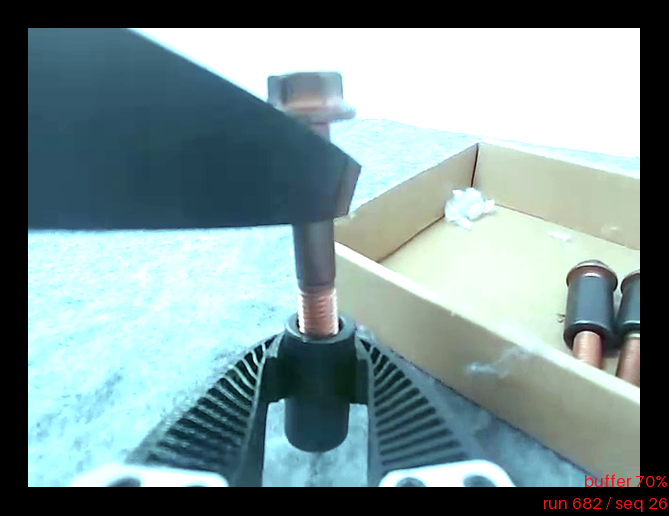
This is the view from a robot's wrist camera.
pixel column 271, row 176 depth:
7.8 cm
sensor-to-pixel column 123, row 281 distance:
26.4 cm
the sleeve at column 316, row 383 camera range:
11.3 cm
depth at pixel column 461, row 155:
27.3 cm
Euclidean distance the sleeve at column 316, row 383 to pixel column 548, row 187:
21.9 cm
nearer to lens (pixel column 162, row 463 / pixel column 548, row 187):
pixel column 162, row 463
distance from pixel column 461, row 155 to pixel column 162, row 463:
24.5 cm
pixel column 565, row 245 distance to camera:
26.1 cm
